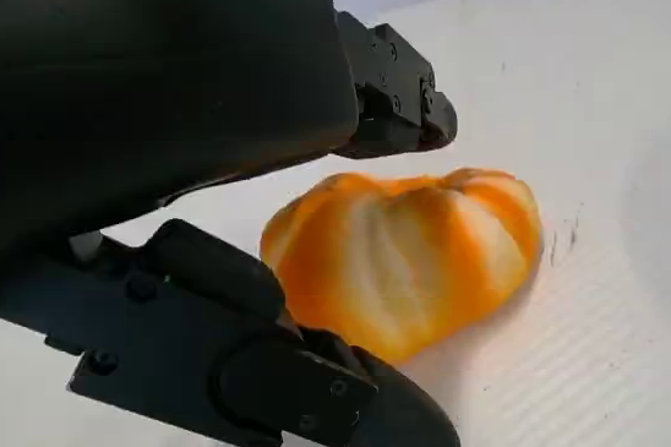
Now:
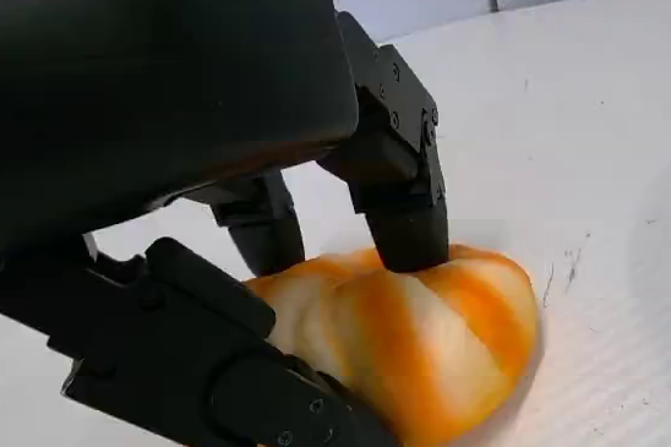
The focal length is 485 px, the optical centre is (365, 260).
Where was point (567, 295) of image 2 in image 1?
[570, 256]
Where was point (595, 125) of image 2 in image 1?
[573, 105]
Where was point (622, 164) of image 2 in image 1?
[603, 140]
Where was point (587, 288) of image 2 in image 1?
[586, 249]
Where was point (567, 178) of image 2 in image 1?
[554, 153]
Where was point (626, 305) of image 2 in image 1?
[622, 262]
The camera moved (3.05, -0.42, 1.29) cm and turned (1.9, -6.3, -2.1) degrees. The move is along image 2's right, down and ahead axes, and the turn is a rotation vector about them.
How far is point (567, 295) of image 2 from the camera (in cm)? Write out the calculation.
Same point in image 1: (570, 256)
Lens distortion: small
With the camera's turn undone = (570, 256) rotated by (-1.9, 6.3, 2.1) degrees = (636, 281)
Parallax in x = 636 - 567 = 69 px
Pixels from centre = 636 - 365 = 271 px
Depth = (focal length * move right - pixels from centre * move ahead) / parallax = (485 * 3.05 - 271 * 1.29) / 69 = (1479.25 - 349.59) / 69 = 1129.66 / 69 = 16.4 cm
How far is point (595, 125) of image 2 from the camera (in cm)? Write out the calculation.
Same point in image 1: (573, 105)
Lens distortion: small
With the camera's turn undone = (573, 105) rotated by (-1.9, 6.3, 2.1) degrees = (643, 123)
Parallax in x = 643 - 595 = 48 px
Pixels from centre = 643 - 365 = 278 px
Depth = (focal length * move right - pixels from centre * move ahead) / parallax = (485 * 3.05 - 278 * 1.29) / 48 = (1479.25 - 358.62) / 48 = 1120.63 / 48 = 23.3 cm
